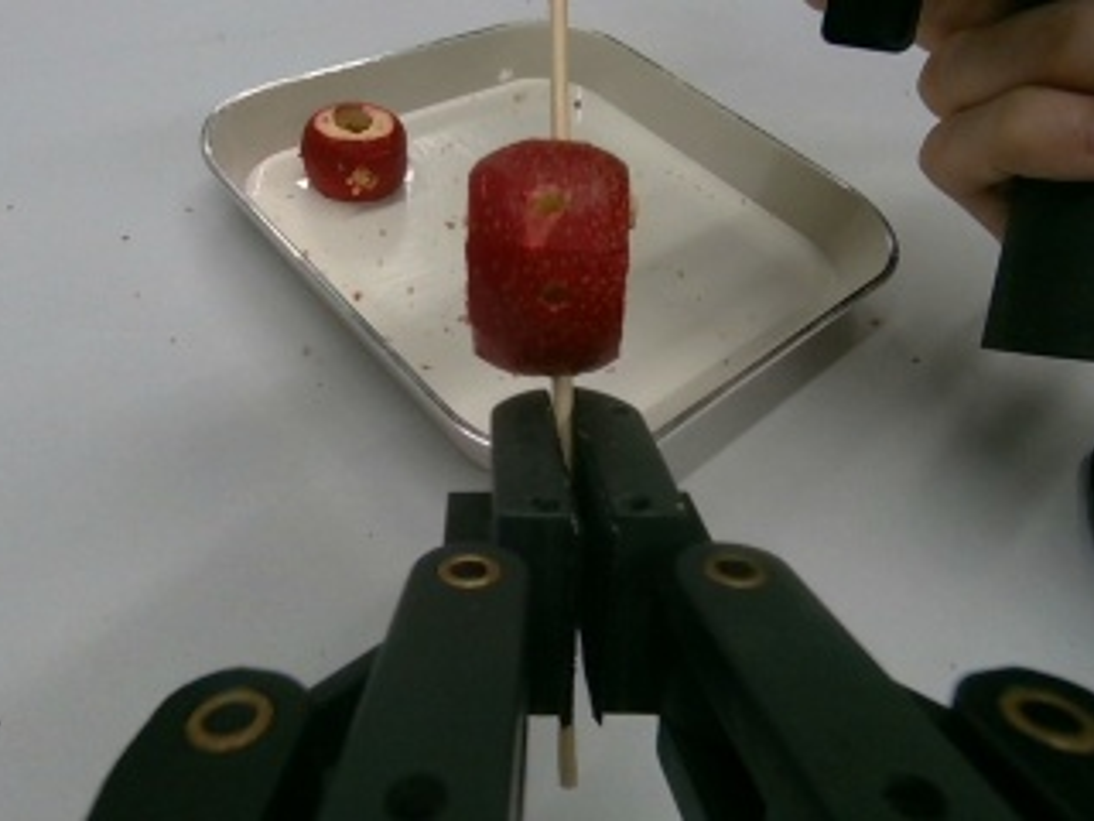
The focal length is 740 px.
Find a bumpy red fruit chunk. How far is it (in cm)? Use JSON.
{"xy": [548, 210], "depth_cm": 7.6}
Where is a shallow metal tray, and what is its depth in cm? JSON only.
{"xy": [760, 241], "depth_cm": 22.0}
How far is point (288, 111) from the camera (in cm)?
21.3
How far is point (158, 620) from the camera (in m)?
0.13
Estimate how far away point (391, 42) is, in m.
0.27
